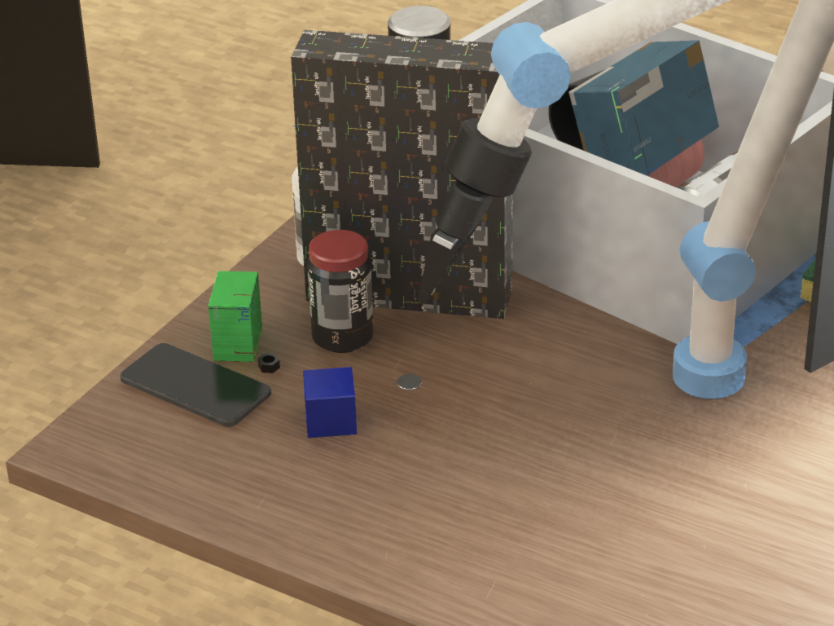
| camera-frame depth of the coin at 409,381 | 2.07 meters. |
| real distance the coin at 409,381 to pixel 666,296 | 0.27 meters. |
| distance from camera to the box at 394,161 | 2.07 meters. |
